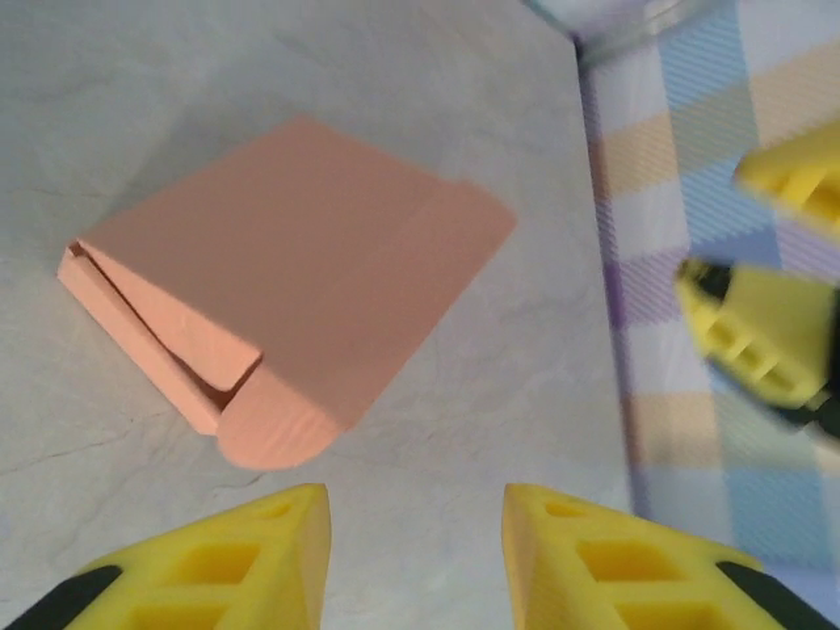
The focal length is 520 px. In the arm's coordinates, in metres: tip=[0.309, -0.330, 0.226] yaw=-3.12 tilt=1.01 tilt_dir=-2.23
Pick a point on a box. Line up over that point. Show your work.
Box: pixel (289, 328)
Spot straight below the gripper: (97, 480)
Offset right in the image ≈ 0.027 m
Offset up in the image ≈ 0.055 m
Image right, in the arm's axes = (cos(yaw), sin(yaw)) = (cos(-3.12), sin(-3.12)) = (-1.000, -0.022)
Image up, in the arm's axes = (-sin(yaw), cos(yaw)) = (0.022, -1.000)
Move = offset right · image right + offset up · image up = 0.027 · (-1.000, -0.022) + 0.055 · (0.022, -1.000) = (-0.026, -0.056) m
New position = tip + move = (0.309, -0.330) + (-0.026, -0.056) = (0.283, -0.386) m
Length of the move = √((-0.026)² + (-0.056)²) = 0.062 m
Lined up already (within 0.02 m)? 0.062 ≥ 0.02, so no
